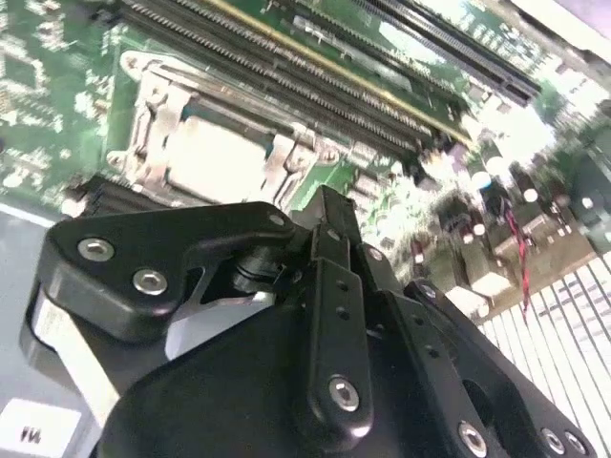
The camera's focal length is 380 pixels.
In terms of distance to the camera, between pixel x=358, y=158 and pixel x=472, y=85 the larger belongs to pixel x=358, y=158.
Relative to the camera, pixel x=383, y=218 sits at a depth of 0.203 metres.
Comparing how far pixel x=271, y=121 and pixel x=298, y=232 are from the camera, the nearer is pixel x=298, y=232.
Pixel x=238, y=387 sits 0.063 metres from the camera.
